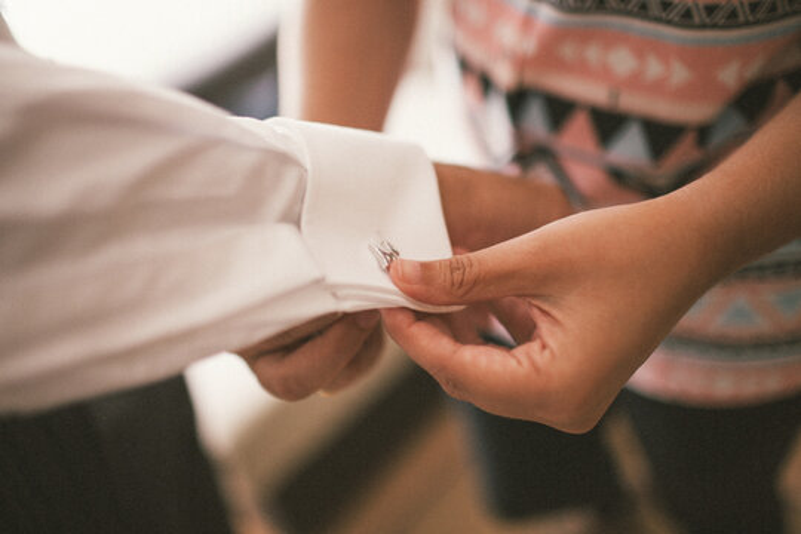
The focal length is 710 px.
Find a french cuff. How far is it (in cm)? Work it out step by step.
Pixel: (367, 211)
Edge pixels: (337, 126), (402, 306)
Size in pixels = sqrt((402 - 337)^2 + (306 - 126)^2) = 191 px
Real size: about 8.5 cm
Depth = focal length * real size / size in pixels = 710 * 8.5 / 191 = 31.6 cm
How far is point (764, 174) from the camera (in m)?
0.302
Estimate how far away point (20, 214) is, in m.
0.215
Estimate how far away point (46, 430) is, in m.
0.262
